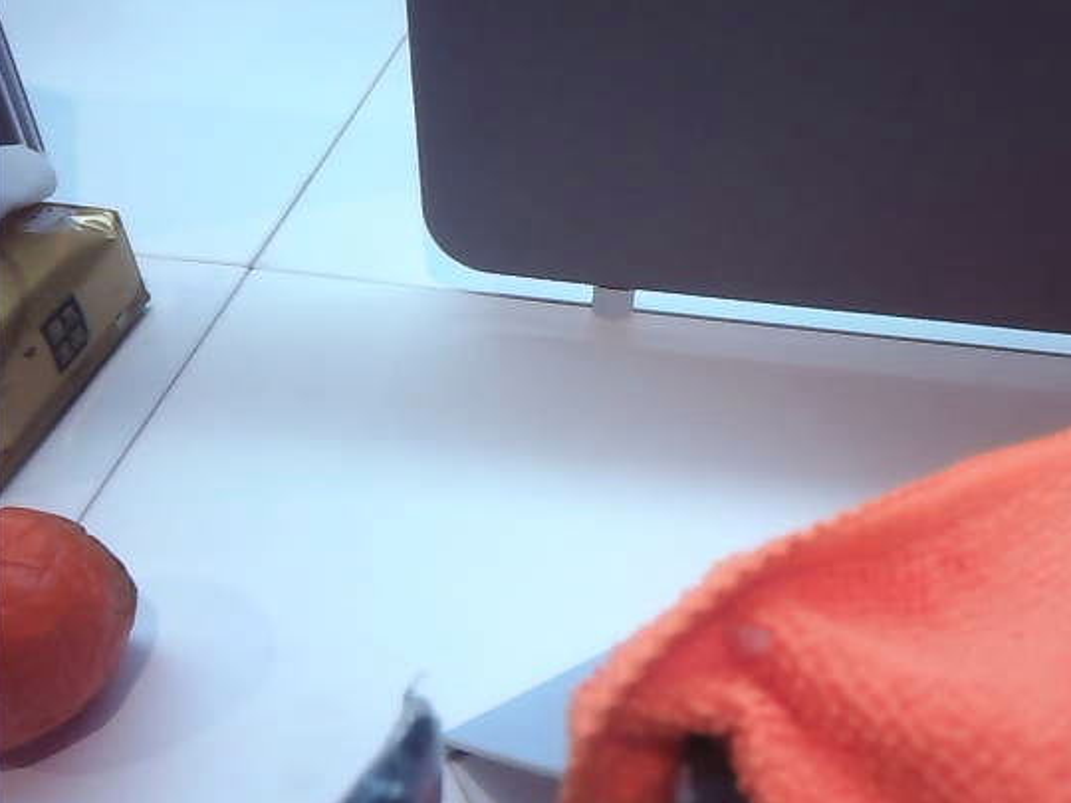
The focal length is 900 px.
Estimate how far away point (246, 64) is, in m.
0.701
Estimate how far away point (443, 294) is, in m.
0.501
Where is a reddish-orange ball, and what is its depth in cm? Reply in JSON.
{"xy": [52, 619], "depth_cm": 26.2}
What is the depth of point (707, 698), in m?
0.093
